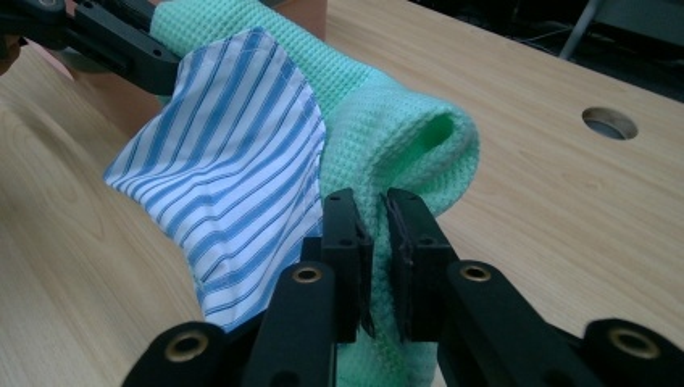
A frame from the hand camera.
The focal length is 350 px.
Q: How far is point [255, 170] located from point [347, 371] (centimeters)?
A: 7.1 cm.
Q: From the camera's point of view, is point [255, 170] or point [455, 208] farther away?
A: Point [455, 208].
Q: Which is more close to camera, point [287, 152] or point [654, 313]?
A: Point [287, 152].
